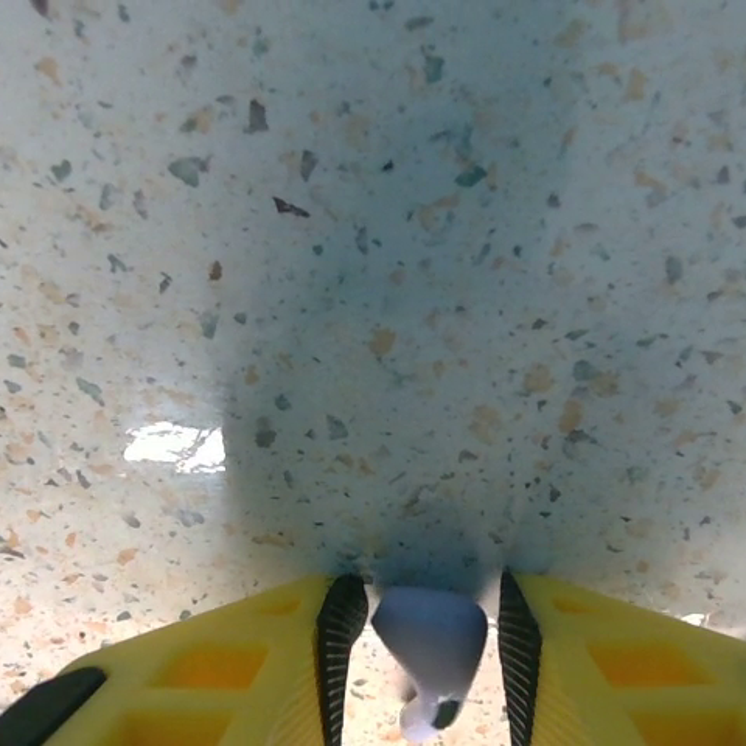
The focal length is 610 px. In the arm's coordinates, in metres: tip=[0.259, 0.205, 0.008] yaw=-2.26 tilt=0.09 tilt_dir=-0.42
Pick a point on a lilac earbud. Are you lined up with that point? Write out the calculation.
Lilac earbud: at (432, 630)
Where the gripper would land: (424, 605)
Error right in the image ≈ 0.001 m
Error up in the image ≈ 0.002 m
Image right, in the arm's axes = (cos(yaw), sin(yaw)) = (cos(-2.26), sin(-2.26)) = (-0.636, -0.772)
Image up, in the arm's axes = (-sin(yaw), cos(yaw)) = (0.772, -0.636)
Move = error right * image right + error up * image up = 0.001 * (-0.636, -0.772) + 0.002 * (0.772, -0.636) = (0.001, -0.002) m
Goal = tip + move = (0.259, 0.205) + (0.001, -0.002) = (0.260, 0.203) m
Length of the move = sqrt(0.001^2 + (-0.002)^2) = 0.002 m
Lined up (within 0.02 m)? 0.002 < 0.02, so yes
